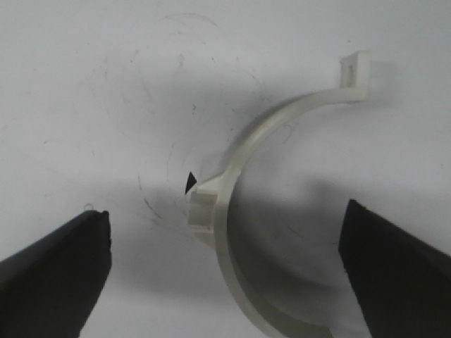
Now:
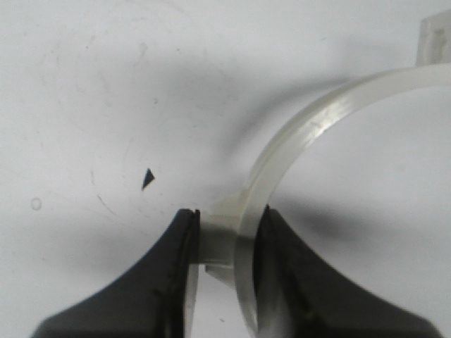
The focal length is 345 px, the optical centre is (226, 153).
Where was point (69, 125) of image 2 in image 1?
[117, 135]
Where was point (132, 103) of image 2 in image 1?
[172, 110]
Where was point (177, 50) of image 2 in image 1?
[213, 59]
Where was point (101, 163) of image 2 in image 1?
[146, 168]
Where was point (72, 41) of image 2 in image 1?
[117, 58]
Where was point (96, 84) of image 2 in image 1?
[139, 95]
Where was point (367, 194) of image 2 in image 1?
[407, 188]
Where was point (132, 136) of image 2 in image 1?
[173, 141]
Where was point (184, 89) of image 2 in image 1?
[220, 95]
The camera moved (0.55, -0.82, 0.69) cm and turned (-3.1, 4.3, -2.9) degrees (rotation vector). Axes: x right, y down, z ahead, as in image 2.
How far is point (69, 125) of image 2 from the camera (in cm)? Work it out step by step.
Same point in image 1: (117, 135)
Lens distortion: small
Without the rotation = (117, 135) rotated by (3.1, -4.3, 2.9) degrees = (89, 109)
Shift in x = 89 - 69 = 20 px
Pixels from centre = 89 - 226 = -137 px
Depth = (focal length · move right - pixels from centre · move ahead) / shift = (345 · 0.55 - (-137) · 0.69) / 20 = (189.75 - (-94.53)) / 20 = 284.28 / 20 = 14.2 cm
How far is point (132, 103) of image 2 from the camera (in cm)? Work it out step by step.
Same point in image 1: (172, 110)
Lens distortion: small
Without the rotation = (172, 110) rotated by (3.1, -4.3, 2.9) degrees = (147, 87)
Shift in y = 87 - 103 = -16 px
Pixels from centre = 87 - 153 = -66 px
Depth = (focal length · move down - pixels from centre · move ahead) / shift = (345 · (-0.82) - (-66) · 0.69) / (-16) = (-282.9 - (-45.54)) / (-16) = -237.36 / (-16) = 14.8 cm
